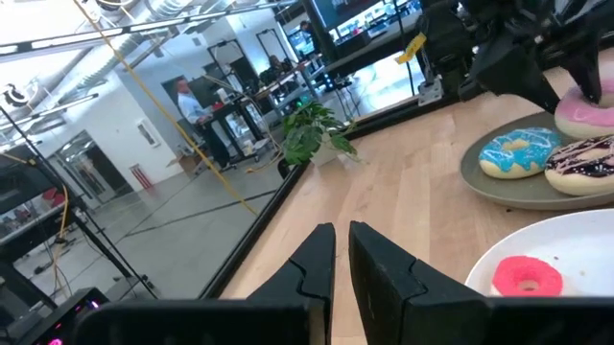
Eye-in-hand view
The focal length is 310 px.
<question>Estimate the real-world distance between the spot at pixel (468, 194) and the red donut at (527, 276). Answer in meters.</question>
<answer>0.164 m</answer>
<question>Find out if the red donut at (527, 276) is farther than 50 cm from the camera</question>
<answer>No</answer>
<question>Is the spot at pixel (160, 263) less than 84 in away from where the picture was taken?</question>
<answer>No</answer>
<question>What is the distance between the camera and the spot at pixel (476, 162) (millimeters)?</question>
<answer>410 mm</answer>
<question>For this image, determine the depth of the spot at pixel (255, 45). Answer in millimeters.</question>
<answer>4679 mm</answer>
